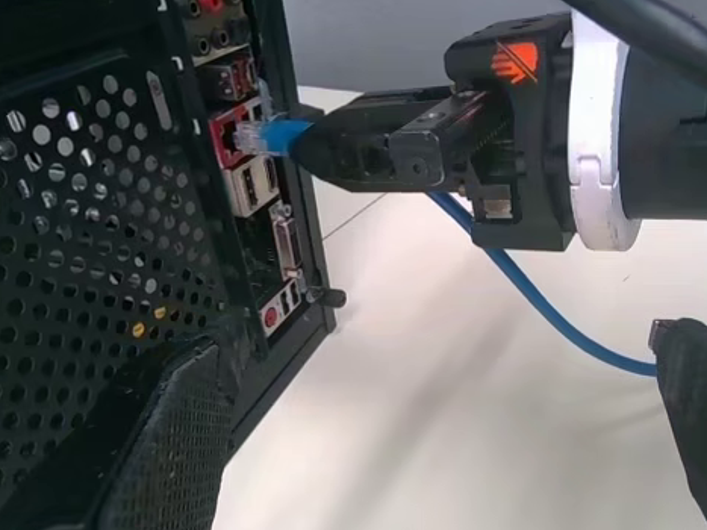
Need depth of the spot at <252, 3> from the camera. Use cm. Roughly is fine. 23 centimeters, roughly.
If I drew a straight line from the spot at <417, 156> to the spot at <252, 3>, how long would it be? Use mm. About 130 millimeters.
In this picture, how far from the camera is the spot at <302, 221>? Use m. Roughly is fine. 0.29 meters or so.
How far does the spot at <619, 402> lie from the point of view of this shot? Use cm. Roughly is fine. The camera is 25 centimeters from the spot at <619, 402>.
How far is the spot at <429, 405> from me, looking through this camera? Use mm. 266 millimeters, roughly.
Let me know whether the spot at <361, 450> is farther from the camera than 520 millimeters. No.
